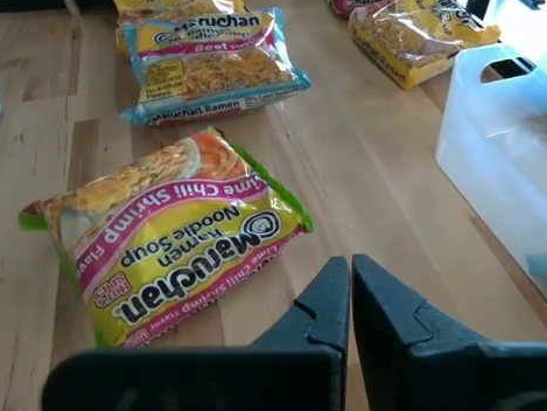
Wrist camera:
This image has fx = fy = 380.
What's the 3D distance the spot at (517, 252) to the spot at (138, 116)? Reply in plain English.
Just about 0.286m.
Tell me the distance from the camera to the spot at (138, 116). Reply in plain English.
It's roughly 0.301m from the lens.
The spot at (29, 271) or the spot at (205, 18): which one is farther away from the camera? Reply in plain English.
the spot at (205, 18)
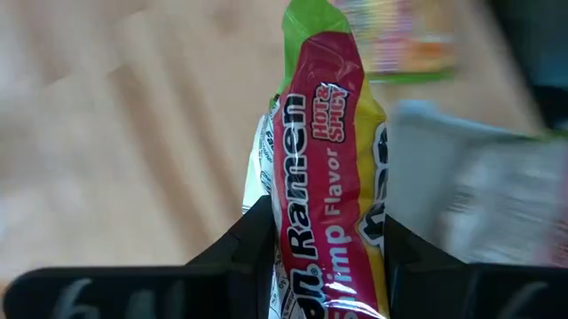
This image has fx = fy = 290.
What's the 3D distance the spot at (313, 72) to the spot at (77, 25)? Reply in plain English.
Just about 0.384m.
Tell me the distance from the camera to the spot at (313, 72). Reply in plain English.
It's roughly 0.074m from the lens.
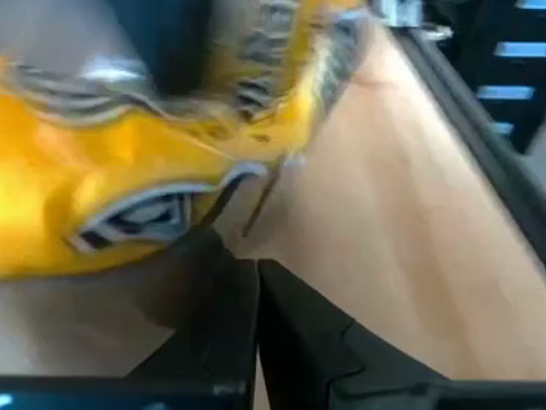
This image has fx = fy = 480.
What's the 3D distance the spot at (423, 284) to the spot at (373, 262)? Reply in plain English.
Just about 0.017m.
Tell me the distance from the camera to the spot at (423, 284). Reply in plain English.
It's roughly 0.160m from the lens.
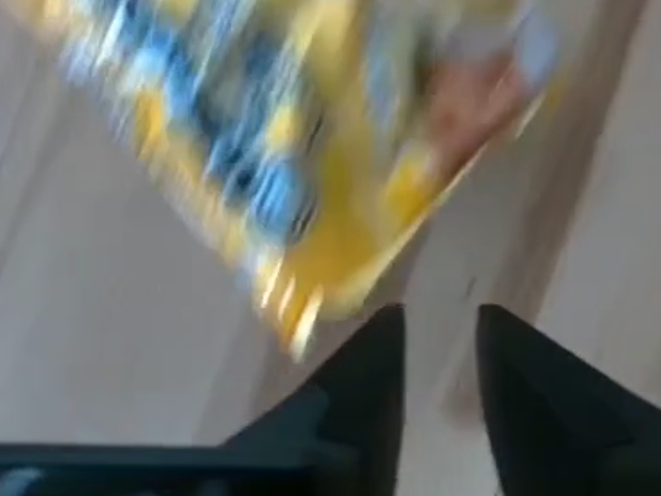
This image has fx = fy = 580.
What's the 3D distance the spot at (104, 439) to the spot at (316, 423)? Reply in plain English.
Just about 0.125m.
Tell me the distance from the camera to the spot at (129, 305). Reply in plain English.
It's roughly 0.168m from the lens.
